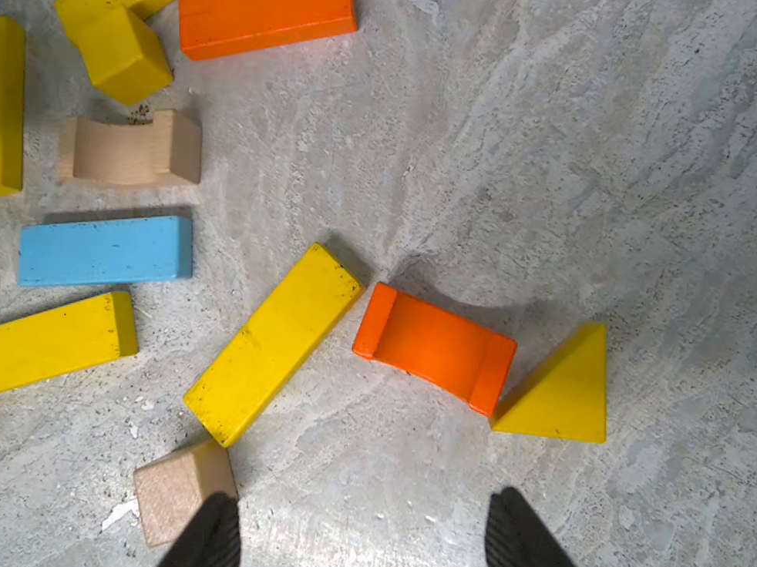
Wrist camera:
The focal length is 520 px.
Can you confirm the jaws are lined up with the orange block near column 417, row 337 to within 4cm?
A) Yes B) No
B

Can you confirm the jaws are lined up with the long yellow block near column 314, row 296 to within 3cm?
A) Yes B) No
B

Tell me whether the jaws would still fall short of the long yellow block near column 314, row 296 once pushed 8cm along their axis.
A) Yes B) No
A

Distance of the orange block near column 417, row 337 from the lens?
A) 76.6cm B) 41.4cm C) 141.8cm D) 22.4cm
D

